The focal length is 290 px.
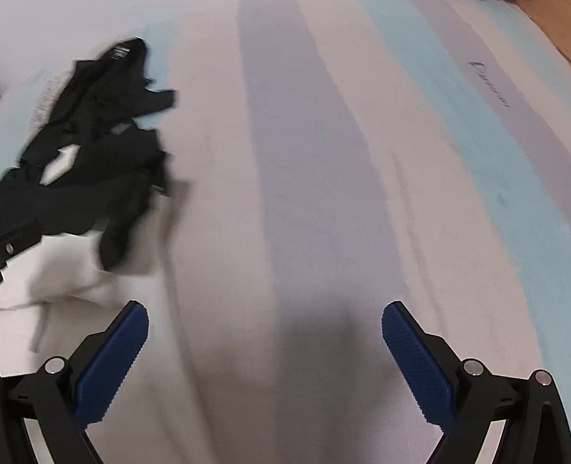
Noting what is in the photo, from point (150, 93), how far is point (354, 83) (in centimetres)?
35.3

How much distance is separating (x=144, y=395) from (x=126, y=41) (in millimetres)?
664

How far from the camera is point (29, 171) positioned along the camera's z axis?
36.5 centimetres

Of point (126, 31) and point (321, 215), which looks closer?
point (321, 215)

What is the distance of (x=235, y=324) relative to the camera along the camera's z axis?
0.812ft

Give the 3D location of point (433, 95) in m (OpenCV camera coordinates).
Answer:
(0.240, -0.215, 0.386)

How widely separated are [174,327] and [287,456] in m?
0.154

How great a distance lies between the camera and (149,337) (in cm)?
24.1

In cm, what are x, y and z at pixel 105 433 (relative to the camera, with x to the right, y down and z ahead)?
(-16.9, 19.7, 19.2)

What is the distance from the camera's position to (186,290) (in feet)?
0.868

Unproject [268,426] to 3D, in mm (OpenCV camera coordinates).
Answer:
(-11, 159, 201)

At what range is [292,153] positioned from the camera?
0.349 meters

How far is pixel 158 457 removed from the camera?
18.2 cm

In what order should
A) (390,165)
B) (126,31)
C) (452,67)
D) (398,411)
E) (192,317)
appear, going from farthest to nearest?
(126,31), (452,67), (390,165), (192,317), (398,411)

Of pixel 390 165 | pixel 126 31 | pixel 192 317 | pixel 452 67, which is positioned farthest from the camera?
pixel 126 31

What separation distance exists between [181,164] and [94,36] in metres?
0.665

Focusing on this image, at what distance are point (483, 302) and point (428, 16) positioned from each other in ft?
2.161

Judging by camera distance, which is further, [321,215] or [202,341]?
[321,215]

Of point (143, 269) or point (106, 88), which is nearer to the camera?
point (143, 269)

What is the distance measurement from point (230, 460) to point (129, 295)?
18.8 cm

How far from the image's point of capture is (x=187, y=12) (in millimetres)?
573

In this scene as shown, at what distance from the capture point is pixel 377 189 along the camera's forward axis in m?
0.308

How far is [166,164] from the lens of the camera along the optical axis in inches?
14.03
